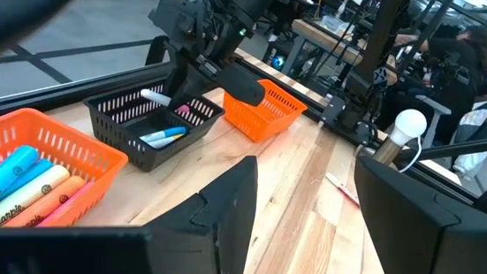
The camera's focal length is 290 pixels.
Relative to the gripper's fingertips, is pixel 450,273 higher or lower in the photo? Pixel 450,273 is lower in the photo.
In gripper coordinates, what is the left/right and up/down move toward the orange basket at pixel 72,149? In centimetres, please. It's 22.1 cm left and 6.8 cm down.
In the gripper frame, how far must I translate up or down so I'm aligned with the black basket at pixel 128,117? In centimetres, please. The gripper should go 7.6 cm down.
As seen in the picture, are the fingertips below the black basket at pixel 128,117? Yep.
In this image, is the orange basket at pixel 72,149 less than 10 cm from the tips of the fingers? Nope
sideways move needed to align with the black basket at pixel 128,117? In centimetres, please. 22.9 cm left, more or less.
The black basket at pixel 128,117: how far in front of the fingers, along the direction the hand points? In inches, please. The black basket at pixel 128,117: 11.1 in.
